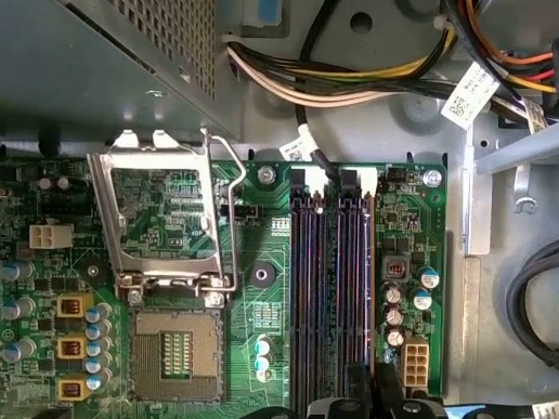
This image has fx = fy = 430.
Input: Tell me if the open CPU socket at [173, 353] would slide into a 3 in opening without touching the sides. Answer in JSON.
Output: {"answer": true}
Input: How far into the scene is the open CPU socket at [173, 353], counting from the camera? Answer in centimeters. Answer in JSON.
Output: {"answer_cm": 19.0}
